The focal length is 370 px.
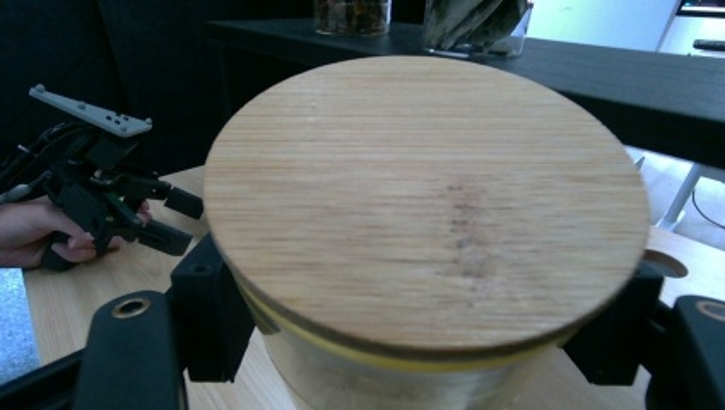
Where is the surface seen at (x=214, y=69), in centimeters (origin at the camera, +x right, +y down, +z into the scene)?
(-49.1, -46.0, 124.1)

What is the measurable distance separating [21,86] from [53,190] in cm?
89.5

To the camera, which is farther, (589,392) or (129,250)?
(129,250)

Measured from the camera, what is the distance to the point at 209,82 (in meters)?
1.25

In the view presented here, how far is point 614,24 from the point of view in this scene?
4.660ft

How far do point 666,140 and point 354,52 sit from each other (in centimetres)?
16.5

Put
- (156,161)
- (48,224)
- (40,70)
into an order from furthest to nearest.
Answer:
(156,161), (40,70), (48,224)

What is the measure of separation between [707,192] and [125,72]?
8.709ft

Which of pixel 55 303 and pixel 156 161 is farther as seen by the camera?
pixel 156 161

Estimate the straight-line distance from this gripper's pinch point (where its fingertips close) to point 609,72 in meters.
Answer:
0.18

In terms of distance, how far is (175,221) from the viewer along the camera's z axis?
44.6 centimetres

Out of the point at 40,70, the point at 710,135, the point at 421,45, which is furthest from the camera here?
the point at 40,70

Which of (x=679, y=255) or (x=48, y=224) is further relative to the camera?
(x=679, y=255)

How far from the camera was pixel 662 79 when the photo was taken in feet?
0.62

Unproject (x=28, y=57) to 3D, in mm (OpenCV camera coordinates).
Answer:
(-818, -366, 908)

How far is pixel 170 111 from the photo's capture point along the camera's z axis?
1.21 m

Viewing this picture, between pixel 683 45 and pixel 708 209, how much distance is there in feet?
2.61

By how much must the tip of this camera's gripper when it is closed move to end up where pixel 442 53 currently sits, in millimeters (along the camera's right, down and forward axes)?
(40, -101, 113)

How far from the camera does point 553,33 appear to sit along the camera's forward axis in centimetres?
156.8

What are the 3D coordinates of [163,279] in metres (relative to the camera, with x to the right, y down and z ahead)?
(-0.191, 0.071, 0.358)

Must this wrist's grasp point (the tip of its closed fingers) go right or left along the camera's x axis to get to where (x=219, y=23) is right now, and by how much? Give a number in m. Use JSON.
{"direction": "left", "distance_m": 0.145}

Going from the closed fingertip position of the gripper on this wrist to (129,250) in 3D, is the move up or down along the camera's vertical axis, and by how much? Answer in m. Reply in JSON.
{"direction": "down", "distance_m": 0.039}

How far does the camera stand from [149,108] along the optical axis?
116.1 centimetres

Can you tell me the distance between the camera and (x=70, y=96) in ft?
3.29

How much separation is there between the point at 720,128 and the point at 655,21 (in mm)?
1669

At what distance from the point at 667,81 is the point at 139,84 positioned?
50.35 inches

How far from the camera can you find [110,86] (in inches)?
41.80
